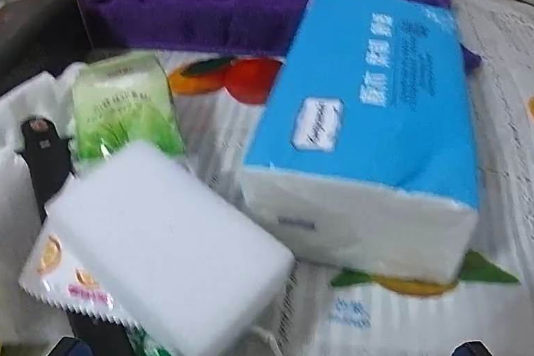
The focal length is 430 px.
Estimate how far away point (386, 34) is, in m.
0.188
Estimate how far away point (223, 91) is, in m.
0.263
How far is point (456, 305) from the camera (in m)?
0.167
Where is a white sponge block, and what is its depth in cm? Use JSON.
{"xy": [182, 261], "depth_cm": 13.6}
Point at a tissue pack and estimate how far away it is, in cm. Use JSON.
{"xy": [359, 167], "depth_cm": 14.2}
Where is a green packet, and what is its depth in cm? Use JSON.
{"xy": [121, 95], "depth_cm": 21.2}
